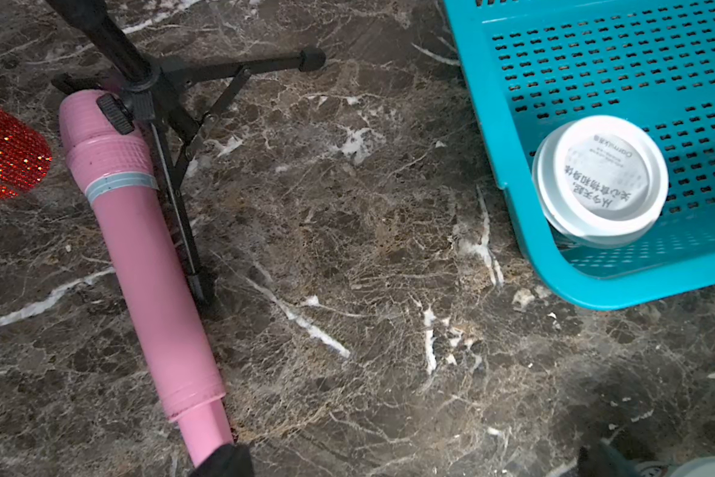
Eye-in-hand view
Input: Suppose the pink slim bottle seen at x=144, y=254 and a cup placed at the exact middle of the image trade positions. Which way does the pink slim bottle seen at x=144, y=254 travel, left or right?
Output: right
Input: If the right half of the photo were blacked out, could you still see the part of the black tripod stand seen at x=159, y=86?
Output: yes
